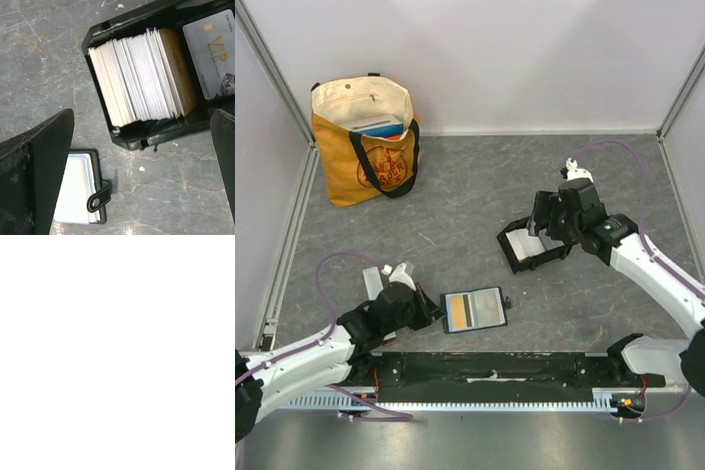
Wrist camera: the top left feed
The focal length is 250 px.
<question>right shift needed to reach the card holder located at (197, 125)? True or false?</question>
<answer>True</answer>
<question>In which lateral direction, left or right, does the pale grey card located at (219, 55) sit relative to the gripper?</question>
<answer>Right, judging by the image.</answer>
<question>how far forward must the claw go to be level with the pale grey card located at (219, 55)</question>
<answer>Roughly 11.5 cm.</answer>
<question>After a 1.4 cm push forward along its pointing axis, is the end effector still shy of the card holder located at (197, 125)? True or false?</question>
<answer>True</answer>
